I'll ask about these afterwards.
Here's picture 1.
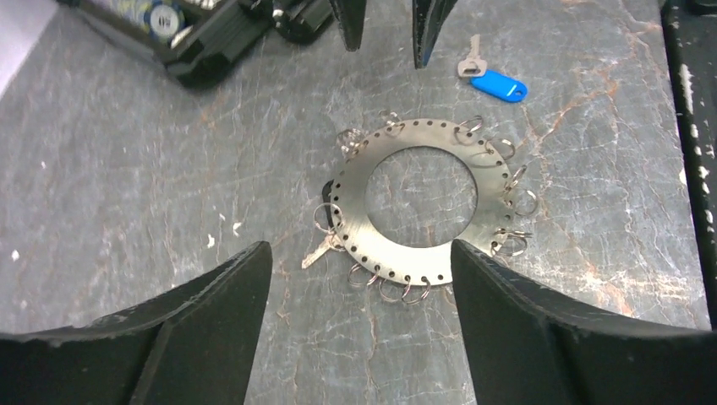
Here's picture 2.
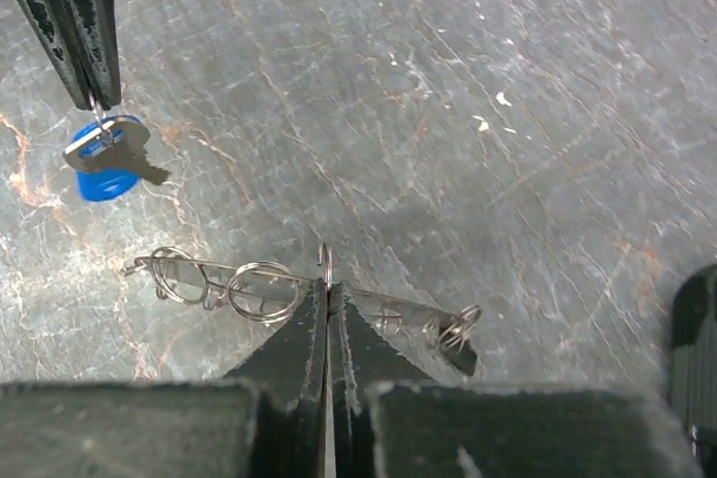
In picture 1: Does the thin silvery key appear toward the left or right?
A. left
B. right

B. right

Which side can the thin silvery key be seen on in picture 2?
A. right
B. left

B. left

